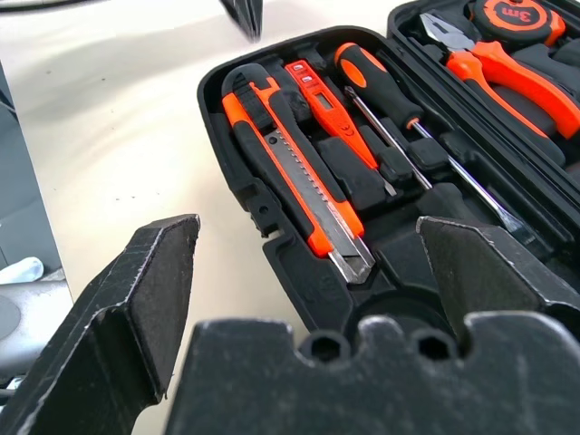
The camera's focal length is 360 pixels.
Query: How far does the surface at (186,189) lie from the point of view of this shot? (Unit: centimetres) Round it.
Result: 22 centimetres.
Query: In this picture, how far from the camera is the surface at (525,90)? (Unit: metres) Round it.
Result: Depth: 0.22 metres.
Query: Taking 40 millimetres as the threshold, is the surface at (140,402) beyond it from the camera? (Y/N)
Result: Y
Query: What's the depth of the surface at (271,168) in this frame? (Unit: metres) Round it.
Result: It's 0.20 metres away.
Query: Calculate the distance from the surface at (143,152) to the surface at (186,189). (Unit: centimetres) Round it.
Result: Looks like 5 centimetres.
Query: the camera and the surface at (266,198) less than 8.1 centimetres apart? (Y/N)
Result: N
